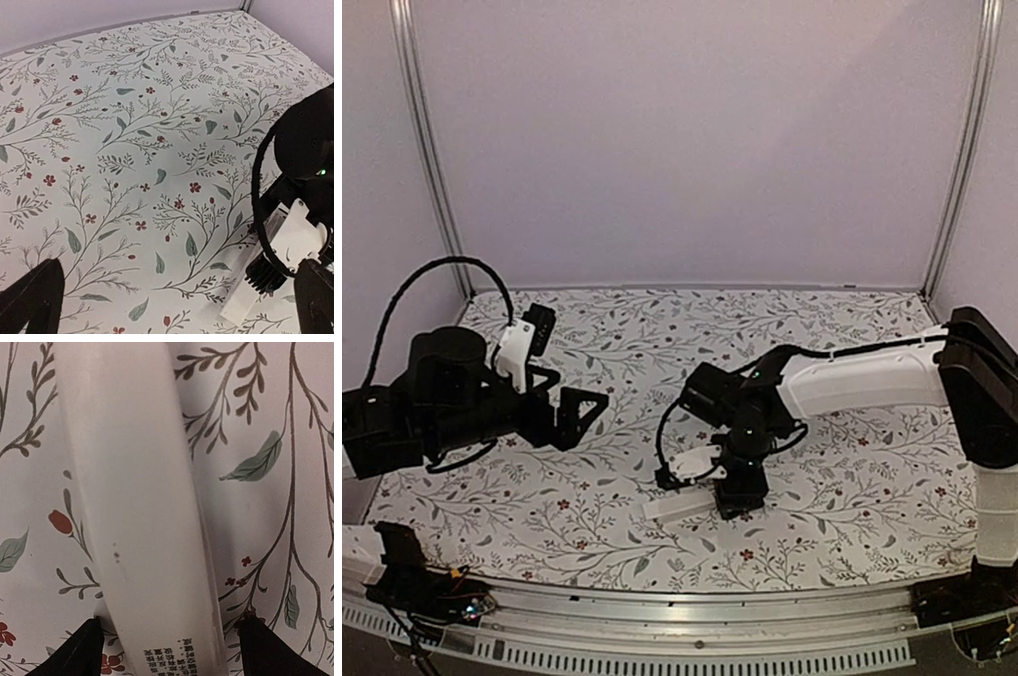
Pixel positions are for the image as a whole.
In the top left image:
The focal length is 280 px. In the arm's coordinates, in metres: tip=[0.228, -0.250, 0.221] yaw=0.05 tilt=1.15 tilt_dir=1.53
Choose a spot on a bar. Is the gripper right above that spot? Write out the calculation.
Bar: pixel (245, 297)
Going straight down, the gripper lands at: (138, 315)
Offset right in the image ≈ 0.113 m
Offset up in the image ≈ 0.018 m
Image right, in the arm's axes = (cos(yaw), sin(yaw)) = (cos(0.05), sin(0.05)) = (0.999, 0.050)
Image up, in the arm's axes = (-sin(yaw), cos(yaw)) = (-0.050, 0.999)
Move = offset right * image right + offset up * image up = 0.113 * (0.999, 0.050) + 0.018 * (-0.050, 0.999) = (0.112, 0.024) m
Goal = tip + move = (0.228, -0.250) + (0.112, 0.024) = (0.340, -0.226) m
Length of the move = sqrt(0.112^2 + 0.024^2) = 0.115 m
Lined up (within 0.02 m)? 0.115 >= 0.02, so no
